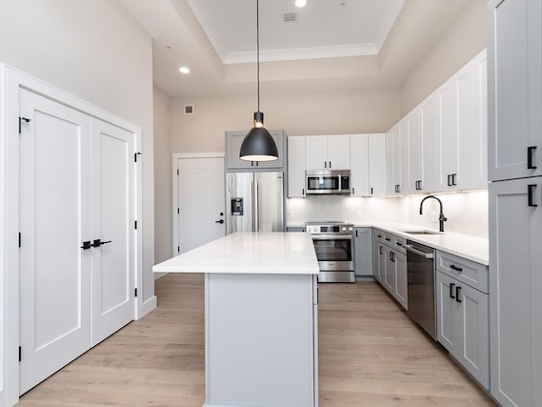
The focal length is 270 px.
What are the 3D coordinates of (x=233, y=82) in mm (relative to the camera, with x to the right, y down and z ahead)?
(-613, -2033, 4598)

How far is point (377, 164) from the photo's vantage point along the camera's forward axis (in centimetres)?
448

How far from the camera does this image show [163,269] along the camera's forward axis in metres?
1.58

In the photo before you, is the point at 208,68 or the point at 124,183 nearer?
the point at 124,183

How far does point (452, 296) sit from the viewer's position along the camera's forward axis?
1.99m

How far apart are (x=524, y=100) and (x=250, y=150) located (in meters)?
1.89

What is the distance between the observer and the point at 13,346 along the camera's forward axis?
6.11ft

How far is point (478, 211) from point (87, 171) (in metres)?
3.63

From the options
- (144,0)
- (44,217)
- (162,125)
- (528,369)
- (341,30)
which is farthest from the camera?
(162,125)

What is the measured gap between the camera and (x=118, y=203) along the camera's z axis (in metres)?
2.90

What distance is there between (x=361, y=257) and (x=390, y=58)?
297 centimetres

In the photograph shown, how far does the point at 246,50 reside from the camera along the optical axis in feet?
14.5

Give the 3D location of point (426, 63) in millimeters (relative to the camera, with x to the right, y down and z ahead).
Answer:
(2160, -1944, 3667)

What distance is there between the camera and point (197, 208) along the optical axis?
527 centimetres

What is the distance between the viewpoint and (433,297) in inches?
89.2

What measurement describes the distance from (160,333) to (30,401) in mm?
1023

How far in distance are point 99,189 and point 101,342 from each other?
4.69 feet

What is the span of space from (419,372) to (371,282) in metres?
2.30

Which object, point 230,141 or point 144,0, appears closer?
point 144,0

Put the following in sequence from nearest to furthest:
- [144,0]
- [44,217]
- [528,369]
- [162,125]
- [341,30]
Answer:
[528,369]
[44,217]
[144,0]
[341,30]
[162,125]

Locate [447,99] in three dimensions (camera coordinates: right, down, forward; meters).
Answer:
(1.68, -0.99, 2.50)

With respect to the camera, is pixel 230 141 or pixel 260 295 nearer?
pixel 260 295

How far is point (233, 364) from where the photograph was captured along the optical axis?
1676 millimetres
